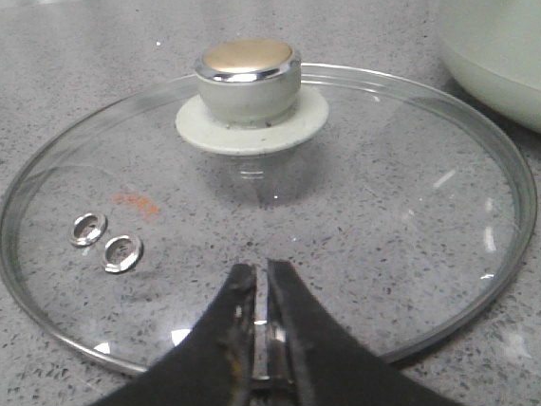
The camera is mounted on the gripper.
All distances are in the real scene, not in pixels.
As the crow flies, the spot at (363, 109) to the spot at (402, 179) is 78 millimeters.
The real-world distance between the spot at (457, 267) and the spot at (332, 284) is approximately 47 millimeters.
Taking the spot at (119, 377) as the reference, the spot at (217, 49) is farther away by 62 millimeters.
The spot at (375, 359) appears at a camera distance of 71 millimeters.
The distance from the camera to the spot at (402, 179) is 226 millimeters.
